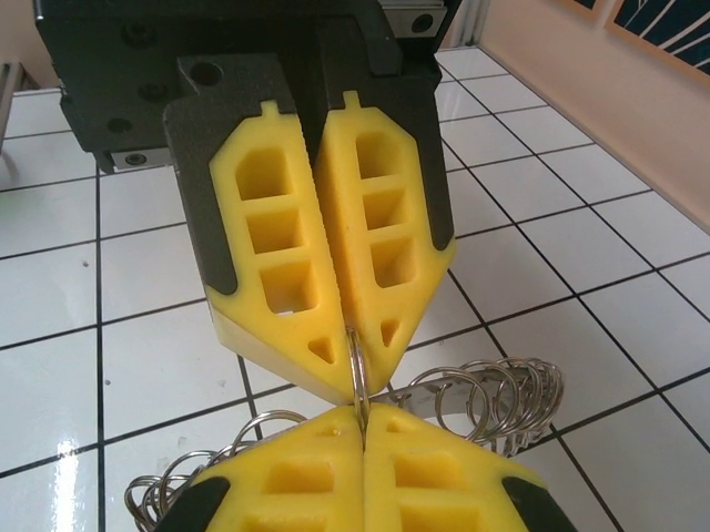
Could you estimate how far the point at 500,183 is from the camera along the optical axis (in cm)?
50.4

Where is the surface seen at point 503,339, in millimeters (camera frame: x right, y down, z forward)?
(123, 57, 364)

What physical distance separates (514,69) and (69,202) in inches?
26.24

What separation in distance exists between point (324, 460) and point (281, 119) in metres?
0.066

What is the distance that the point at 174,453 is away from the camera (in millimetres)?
288

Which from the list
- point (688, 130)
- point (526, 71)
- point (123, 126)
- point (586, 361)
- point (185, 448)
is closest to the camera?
point (123, 126)

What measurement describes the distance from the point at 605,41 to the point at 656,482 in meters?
0.541

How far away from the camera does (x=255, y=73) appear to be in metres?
0.091

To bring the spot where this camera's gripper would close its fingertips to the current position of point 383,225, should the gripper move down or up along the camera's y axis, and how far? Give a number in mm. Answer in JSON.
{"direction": "up", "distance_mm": 45}

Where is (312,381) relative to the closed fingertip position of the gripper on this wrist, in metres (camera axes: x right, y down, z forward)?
(-0.011, -0.011, 0.000)

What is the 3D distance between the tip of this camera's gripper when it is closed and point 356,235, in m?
0.042

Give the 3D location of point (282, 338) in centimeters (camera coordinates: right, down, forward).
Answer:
(-1.5, 1.4, 8.8)

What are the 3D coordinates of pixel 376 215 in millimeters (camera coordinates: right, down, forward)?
(5, -13, 103)

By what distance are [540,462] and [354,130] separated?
0.957 feet

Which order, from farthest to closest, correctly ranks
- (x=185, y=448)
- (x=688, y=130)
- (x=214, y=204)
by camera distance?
(x=688, y=130) → (x=185, y=448) → (x=214, y=204)

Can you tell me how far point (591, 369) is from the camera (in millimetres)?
351

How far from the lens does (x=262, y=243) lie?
96 millimetres

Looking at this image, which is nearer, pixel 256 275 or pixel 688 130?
pixel 256 275

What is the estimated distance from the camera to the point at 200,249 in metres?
0.084

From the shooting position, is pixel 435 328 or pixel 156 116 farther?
pixel 435 328

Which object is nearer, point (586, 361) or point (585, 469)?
point (585, 469)

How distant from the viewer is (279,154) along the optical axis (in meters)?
0.091

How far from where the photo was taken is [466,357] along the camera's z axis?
0.351 m

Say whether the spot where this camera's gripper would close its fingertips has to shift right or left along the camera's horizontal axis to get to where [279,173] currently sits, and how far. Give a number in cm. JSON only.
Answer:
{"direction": "left", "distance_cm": 1.8}

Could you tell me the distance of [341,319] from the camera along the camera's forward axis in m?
0.092

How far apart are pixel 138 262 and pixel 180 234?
46 mm

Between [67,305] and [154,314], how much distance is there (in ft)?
0.240
